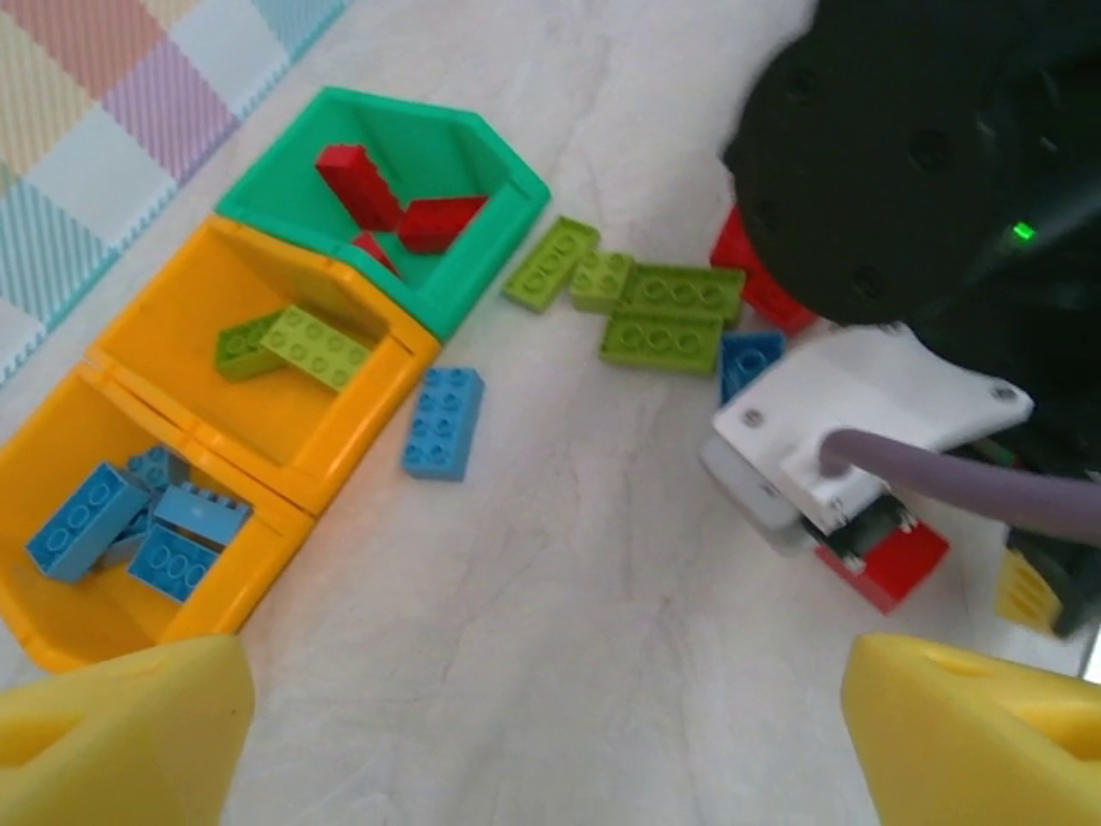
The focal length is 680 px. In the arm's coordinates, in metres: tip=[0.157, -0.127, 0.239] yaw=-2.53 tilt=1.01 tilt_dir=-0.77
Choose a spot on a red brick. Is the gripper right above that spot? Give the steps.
Red brick: pixel (886, 565)
Going straight down, the gripper lands at: (701, 760)
Error right in the picture ≈ 0.084 m
Error up in the picture ≈ 0.066 m
Picture right, in the arm's axes = (cos(yaw), sin(yaw)) = (cos(-2.53), sin(-2.53)) = (-0.819, -0.574)
Picture up, in the arm's axes = (-sin(yaw), cos(yaw)) = (0.574, -0.819)
Move = error right × picture right + error up × picture up = 0.084 × (-0.819, -0.574) + 0.066 × (0.574, -0.819) = (-0.031, -0.102) m
New position = tip + move = (0.157, -0.127) + (-0.031, -0.102) = (0.126, -0.229) m
Length of the move = √((-0.031)² + (-0.102)²) = 0.107 m
Lined up (within 0.02 m)? 0.107 ≥ 0.02, so no
